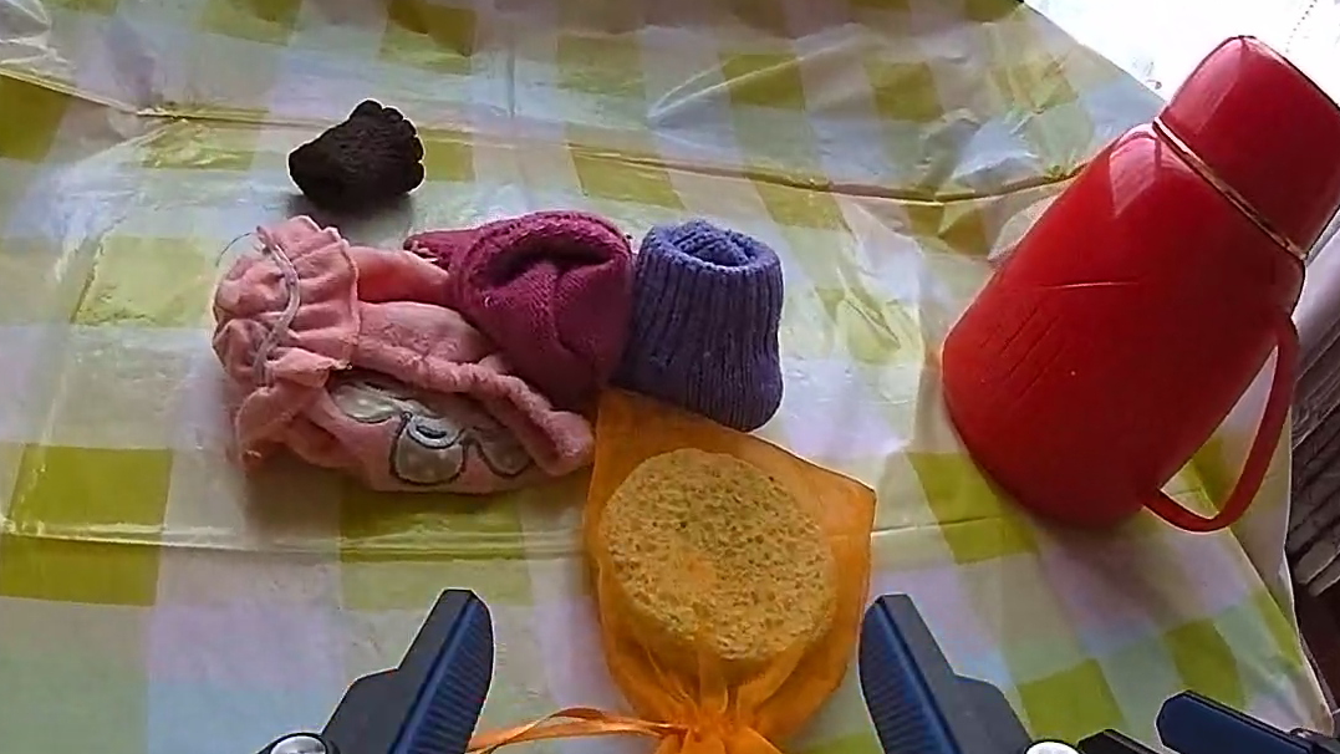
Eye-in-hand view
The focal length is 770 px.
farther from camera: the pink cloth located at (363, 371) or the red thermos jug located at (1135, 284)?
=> the red thermos jug
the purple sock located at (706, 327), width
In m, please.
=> roughly 0.053 m
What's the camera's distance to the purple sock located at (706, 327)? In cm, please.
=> It's about 25.8 cm away.
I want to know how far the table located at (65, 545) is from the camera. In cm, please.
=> Somewhere near 17.3 cm.
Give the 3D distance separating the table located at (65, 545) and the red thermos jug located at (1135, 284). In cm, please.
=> Looks like 38.8 cm.
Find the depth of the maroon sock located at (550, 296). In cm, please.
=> The camera is 24.1 cm from the maroon sock located at (550, 296).
